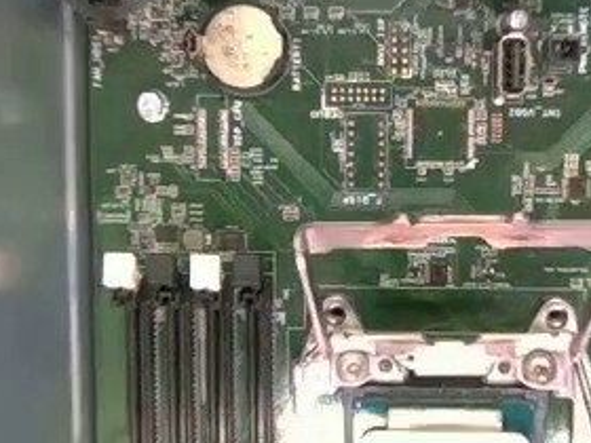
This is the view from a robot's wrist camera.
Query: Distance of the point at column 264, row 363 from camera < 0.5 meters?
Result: Yes
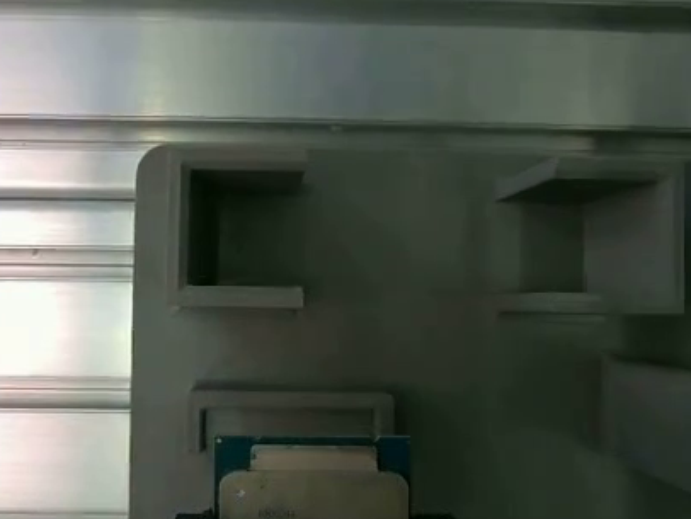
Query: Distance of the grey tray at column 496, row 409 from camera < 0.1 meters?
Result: No
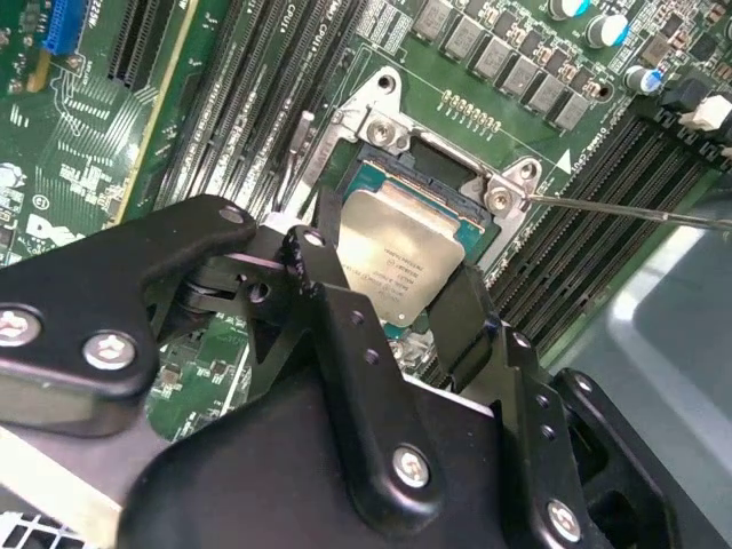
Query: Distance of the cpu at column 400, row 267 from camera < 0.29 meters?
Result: Yes
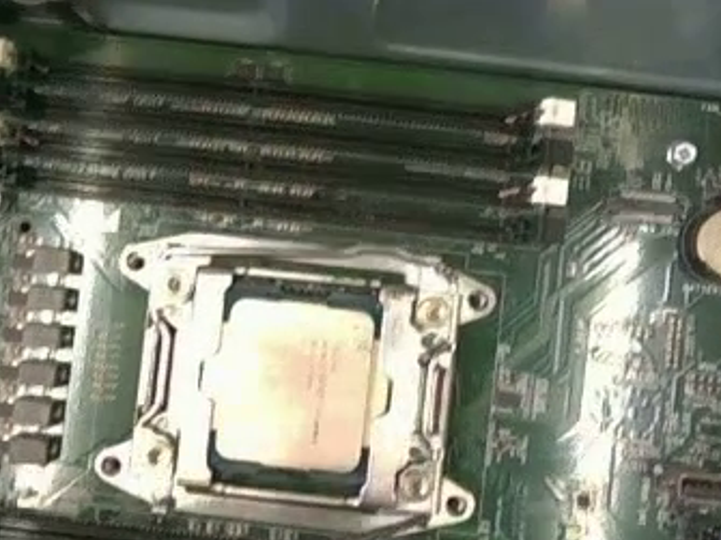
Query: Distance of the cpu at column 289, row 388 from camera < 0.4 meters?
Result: Yes
